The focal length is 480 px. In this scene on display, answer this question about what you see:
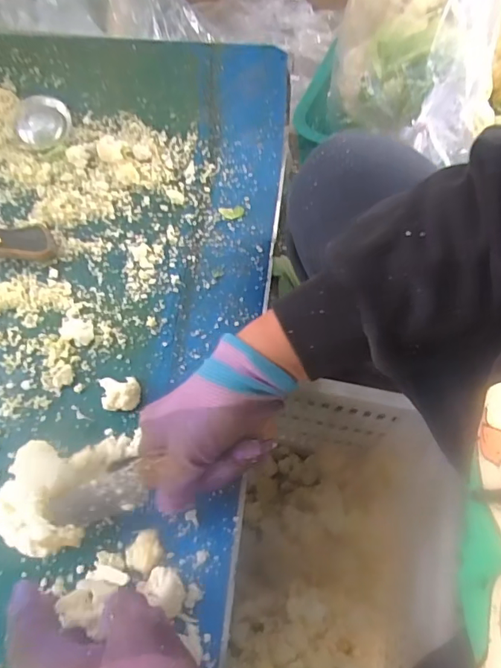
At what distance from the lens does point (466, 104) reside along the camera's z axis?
446 mm

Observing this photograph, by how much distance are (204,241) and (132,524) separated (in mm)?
252

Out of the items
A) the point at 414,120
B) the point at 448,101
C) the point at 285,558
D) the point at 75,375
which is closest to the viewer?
the point at 75,375

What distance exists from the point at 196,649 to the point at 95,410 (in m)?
0.20

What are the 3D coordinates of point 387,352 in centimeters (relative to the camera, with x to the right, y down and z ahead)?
(9.1, 1.3, 31.0)

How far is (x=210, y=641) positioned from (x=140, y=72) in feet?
1.66

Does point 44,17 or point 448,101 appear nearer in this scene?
point 448,101

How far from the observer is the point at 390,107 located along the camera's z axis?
1.760ft

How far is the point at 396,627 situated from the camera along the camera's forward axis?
50.7 centimetres

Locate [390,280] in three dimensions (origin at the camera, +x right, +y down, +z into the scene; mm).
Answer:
(86, -31, 287)

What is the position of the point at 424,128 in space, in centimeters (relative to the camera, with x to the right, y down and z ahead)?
(17.9, -20.9, 49.6)

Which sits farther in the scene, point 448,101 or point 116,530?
point 448,101

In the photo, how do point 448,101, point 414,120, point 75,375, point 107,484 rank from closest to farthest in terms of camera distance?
point 107,484 < point 75,375 < point 448,101 < point 414,120

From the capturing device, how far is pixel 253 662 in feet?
1.80

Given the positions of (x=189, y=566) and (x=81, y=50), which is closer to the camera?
(x=189, y=566)

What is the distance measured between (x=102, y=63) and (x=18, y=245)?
203 millimetres

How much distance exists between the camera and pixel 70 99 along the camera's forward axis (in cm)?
51.9

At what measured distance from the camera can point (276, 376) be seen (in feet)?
1.02

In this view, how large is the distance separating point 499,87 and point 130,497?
2.168 ft

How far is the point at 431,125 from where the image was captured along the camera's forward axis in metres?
0.48

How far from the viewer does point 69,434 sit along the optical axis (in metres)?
0.39

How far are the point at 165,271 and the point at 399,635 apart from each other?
18.29 inches

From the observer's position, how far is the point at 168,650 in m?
0.26
